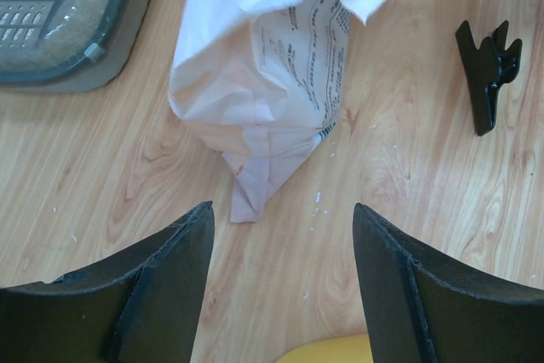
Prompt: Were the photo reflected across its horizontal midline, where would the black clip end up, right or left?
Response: Right

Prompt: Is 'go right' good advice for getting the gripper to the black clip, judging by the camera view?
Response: Yes

